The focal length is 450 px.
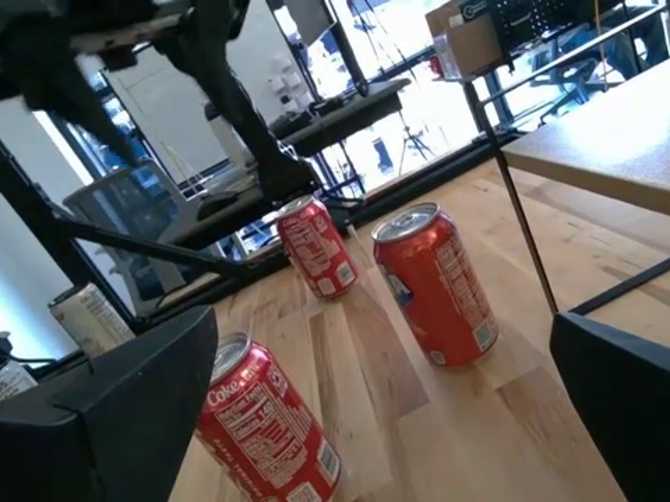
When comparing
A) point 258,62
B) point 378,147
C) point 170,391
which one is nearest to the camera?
point 170,391

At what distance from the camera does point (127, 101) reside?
10.747 ft

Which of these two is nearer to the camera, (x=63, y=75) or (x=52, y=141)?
(x=63, y=75)

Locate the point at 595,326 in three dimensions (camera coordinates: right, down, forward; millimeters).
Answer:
(55, 16, 94)

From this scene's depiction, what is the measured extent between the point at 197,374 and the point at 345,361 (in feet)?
1.175

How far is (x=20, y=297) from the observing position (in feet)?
9.924

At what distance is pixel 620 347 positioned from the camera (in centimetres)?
8.4

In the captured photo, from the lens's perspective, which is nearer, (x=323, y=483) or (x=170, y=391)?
(x=170, y=391)

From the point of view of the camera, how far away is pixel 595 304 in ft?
1.126

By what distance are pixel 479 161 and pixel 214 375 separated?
0.628 meters

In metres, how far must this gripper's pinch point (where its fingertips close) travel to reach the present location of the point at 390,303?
0.394

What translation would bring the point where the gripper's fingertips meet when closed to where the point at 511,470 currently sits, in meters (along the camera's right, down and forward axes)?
(0.089, 0.110, 0.153)

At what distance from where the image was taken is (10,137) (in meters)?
3.196

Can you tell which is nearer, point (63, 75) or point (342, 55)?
point (63, 75)

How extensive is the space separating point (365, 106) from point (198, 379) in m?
1.117

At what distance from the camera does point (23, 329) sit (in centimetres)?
296.7

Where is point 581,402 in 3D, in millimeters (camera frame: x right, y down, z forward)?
(53, 33, 96)

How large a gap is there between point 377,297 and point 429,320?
0.182 metres

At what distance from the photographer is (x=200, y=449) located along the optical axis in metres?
0.428

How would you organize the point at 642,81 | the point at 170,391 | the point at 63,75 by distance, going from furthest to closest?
the point at 642,81 → the point at 63,75 → the point at 170,391

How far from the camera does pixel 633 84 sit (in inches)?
11.10

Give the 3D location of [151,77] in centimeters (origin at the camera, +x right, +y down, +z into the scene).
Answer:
(-128.3, -121.8, 323.3)

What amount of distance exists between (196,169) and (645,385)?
359.0cm

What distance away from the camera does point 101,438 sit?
0.064 meters

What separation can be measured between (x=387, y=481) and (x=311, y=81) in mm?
3112

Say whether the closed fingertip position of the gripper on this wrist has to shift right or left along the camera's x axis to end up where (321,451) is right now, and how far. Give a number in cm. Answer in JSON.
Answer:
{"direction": "left", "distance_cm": 2.4}

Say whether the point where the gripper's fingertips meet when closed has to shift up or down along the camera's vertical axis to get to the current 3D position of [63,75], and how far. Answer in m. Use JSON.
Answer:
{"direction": "up", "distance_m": 0.115}
